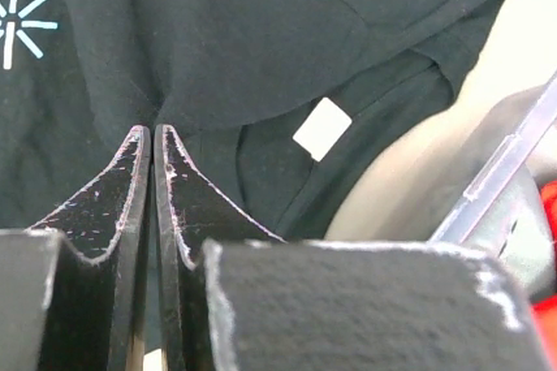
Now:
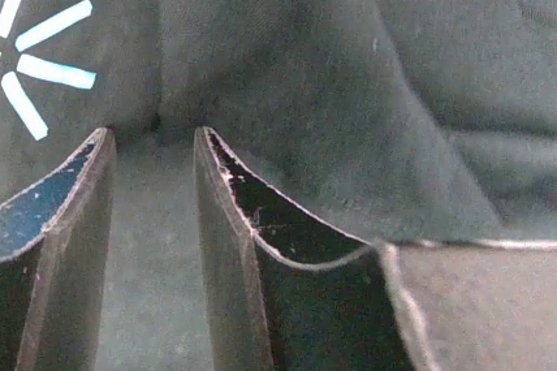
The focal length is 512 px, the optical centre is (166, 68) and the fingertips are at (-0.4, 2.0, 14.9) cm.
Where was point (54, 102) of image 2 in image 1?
[41, 37]
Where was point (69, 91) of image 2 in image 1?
[47, 31]
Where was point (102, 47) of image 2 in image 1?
[56, 11]
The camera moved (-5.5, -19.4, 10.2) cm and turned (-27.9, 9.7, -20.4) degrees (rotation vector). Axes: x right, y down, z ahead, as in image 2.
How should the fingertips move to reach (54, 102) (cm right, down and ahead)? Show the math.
In image 1: (41, 37)
Lens distortion: small
Without the rotation = (41, 37) rotated by (27.9, -9.7, 20.4) degrees = (-15, -327)
Shift in y = -327 - 102 = -429 px
Pixels from centre = -327 - 68 = -395 px
Depth = (focal length * move down - pixels from centre * move ahead) / shift = (512 * (-19.4) - (-395) * 10.2) / (-429) = (-9932.8 - (-4029)) / (-429) = -5903.8 / (-429) = 13.8 cm
Right of the camera = (x - centre x) * depth / focal length = (54 - 166) * 13.8 / 512 = -3.0 cm
Down from the camera = (y - centre y) * depth / focal length = (102 - 68) * 13.8 / 512 = 0.9 cm
From the fingertips = (right, down, depth) - fingertips = (-3.0, 0.9, 13.8) - (-0.4, 2.0, 14.9) = (-2.6, -1.1, -1.1) cm
Between the fingers? maybe
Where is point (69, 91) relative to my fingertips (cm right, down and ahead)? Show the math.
In image 1: (47, 31)
Lens distortion: small
Without the rotation = (47, 31) rotated by (27.9, -9.7, 20.4) degrees = (-5, -332)
Shift in y = -332 - 91 = -423 px
Pixels from centre = -332 - 68 = -400 px
Depth = (focal length * move down - pixels from centre * move ahead) / shift = (512 * (-19.4) - (-400) * 10.2) / (-423) = (-9932.8 - (-4080)) / (-423) = -5852.8 / (-423) = 13.8 cm
Right of the camera = (x - centre x) * depth / focal length = (69 - 166) * 13.8 / 512 = -2.6 cm
Down from the camera = (y - centre y) * depth / focal length = (91 - 68) * 13.8 / 512 = 0.6 cm
From the fingertips = (right, down, depth) - fingertips = (-2.6, 0.6, 13.8) - (-0.4, 2.0, 14.9) = (-2.2, -1.4, -1.1) cm
Between the fingers? maybe
